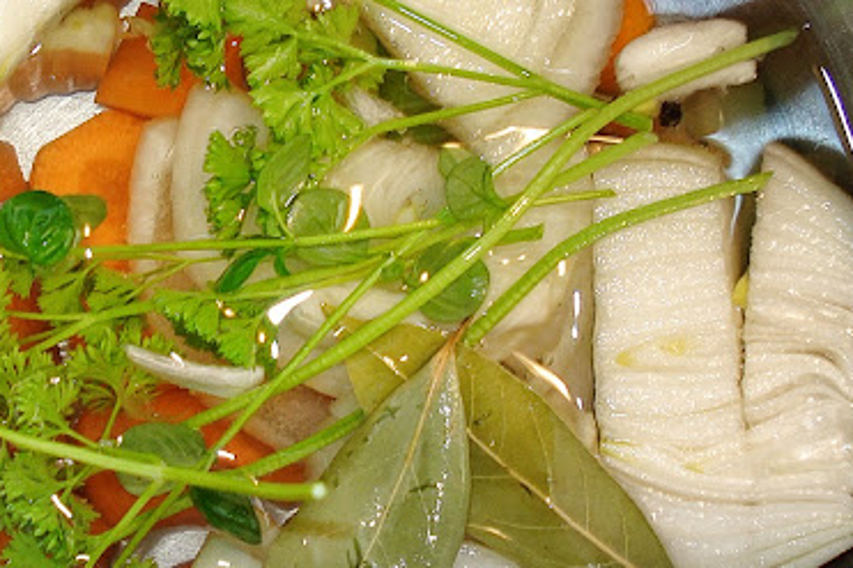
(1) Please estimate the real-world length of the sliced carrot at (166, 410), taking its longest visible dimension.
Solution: Looks like 1.3 in.
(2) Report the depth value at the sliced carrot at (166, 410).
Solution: About 10.0 in.
